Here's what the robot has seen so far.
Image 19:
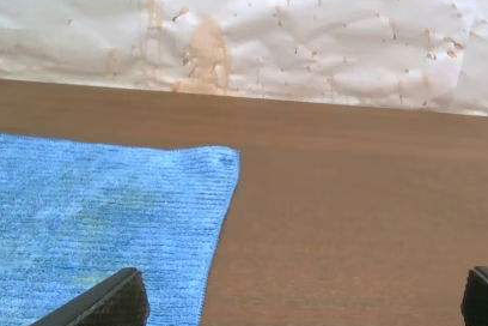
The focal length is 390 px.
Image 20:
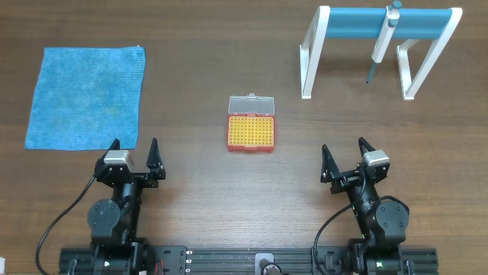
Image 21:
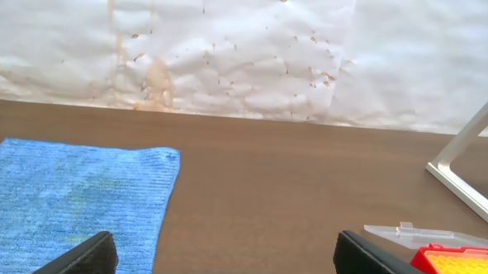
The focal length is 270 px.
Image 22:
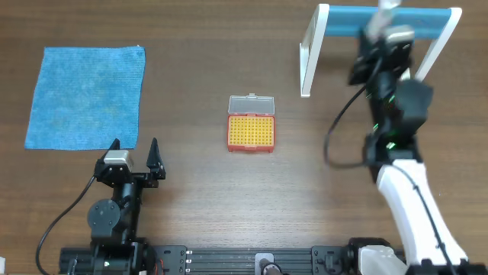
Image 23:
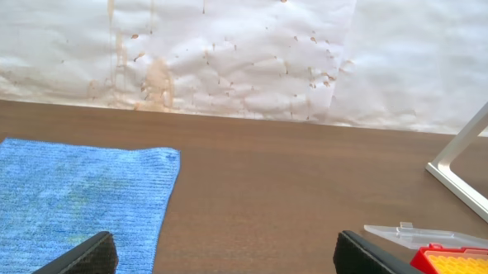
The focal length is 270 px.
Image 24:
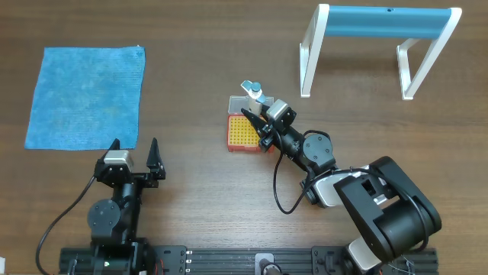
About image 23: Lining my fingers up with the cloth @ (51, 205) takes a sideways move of two hundred twenty millimetres to the left.
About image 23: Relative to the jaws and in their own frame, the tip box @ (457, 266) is one hundred ninety-nine millimetres to the right, one hundred seventeen millimetres down and one hundred two millimetres forward.
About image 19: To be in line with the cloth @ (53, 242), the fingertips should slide two hundred twelve millimetres to the left.
